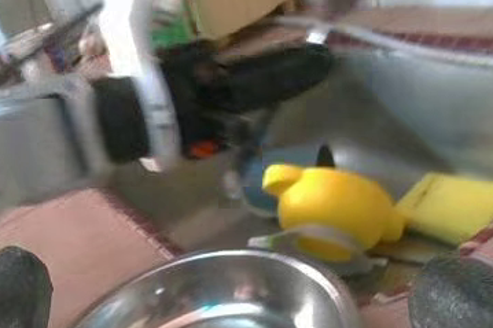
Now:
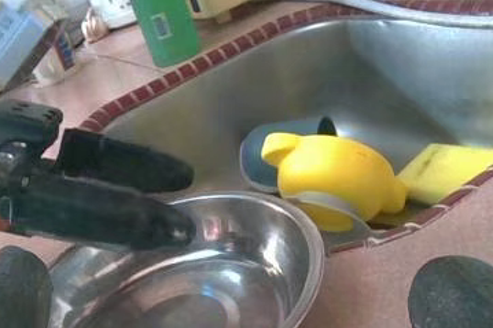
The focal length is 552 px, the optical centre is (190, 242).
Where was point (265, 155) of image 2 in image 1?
[266, 186]
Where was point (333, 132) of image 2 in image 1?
[331, 162]
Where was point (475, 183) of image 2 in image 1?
[478, 239]
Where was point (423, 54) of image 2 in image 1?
[421, 87]
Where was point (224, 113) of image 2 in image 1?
hidden
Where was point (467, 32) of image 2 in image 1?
[465, 69]
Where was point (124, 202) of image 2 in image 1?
moved
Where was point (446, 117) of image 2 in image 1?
[443, 148]
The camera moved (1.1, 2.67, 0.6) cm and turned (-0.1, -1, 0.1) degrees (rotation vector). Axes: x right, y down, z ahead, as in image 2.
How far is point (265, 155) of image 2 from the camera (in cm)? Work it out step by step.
In image 1: (266, 186)
Lens distortion: small
Corrected for the turn = (266, 186) rotated by (0.1, 1, -0.1) degrees = (276, 185)
Parallax in y = 185 - 155 = 30 px
Pixels from centre = 185 - 242 = -57 px
Depth = (focal length * move down - pixels from centre * move ahead) / parallax = (552 * 2.67 - (-57) * 0.6) / 30 = (1473.84 - (-34.2)) / 30 = 1508.04 / 30 = 50.3 cm
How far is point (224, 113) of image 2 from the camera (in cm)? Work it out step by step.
In image 1: hidden, so can't triangulate
Depth by eye: about 62.8 cm
